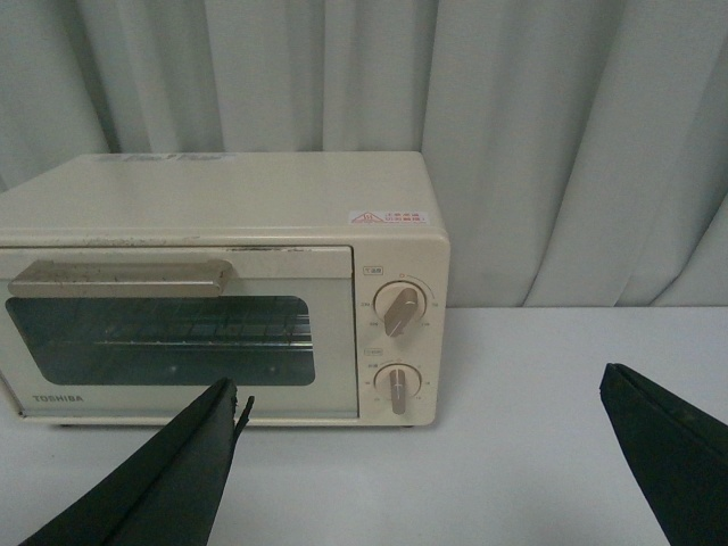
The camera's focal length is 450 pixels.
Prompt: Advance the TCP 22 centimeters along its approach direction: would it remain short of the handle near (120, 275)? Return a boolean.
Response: false

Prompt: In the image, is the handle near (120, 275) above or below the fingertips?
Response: above

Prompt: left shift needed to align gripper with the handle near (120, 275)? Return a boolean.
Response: true

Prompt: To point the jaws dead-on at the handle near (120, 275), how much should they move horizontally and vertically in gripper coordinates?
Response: 16.2 centimeters to the left, 7.1 centimeters down

